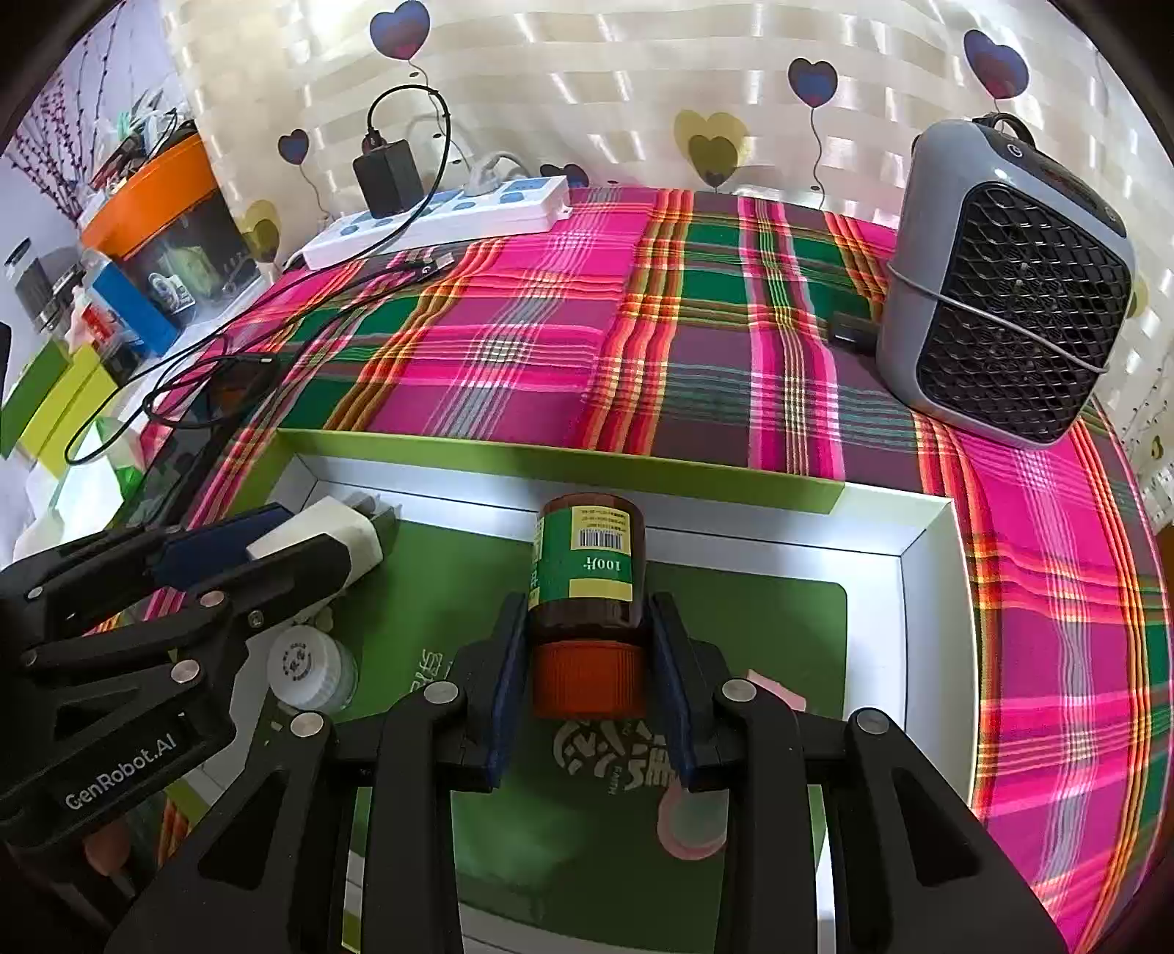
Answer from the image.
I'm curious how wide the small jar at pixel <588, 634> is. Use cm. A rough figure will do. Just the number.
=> 3
